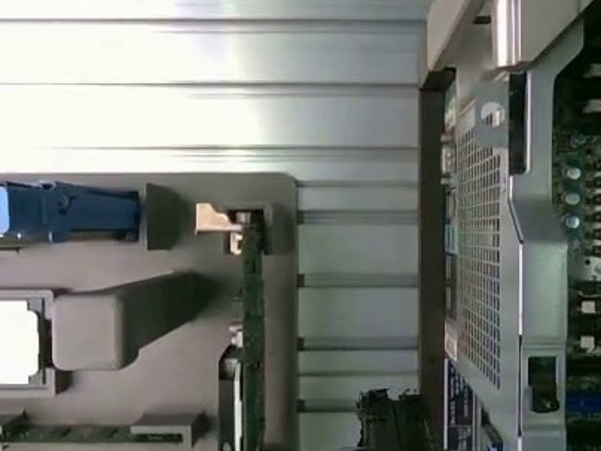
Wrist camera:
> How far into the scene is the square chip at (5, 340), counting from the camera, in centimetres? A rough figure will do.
About 36 cm.
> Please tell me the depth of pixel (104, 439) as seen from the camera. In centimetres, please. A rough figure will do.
About 35 cm.
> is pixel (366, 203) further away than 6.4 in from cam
Yes.
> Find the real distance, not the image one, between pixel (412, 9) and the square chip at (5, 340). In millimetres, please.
About 317 mm.
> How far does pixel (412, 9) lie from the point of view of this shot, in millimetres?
About 362 mm.
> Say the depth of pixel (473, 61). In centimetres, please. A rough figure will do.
About 30 cm.
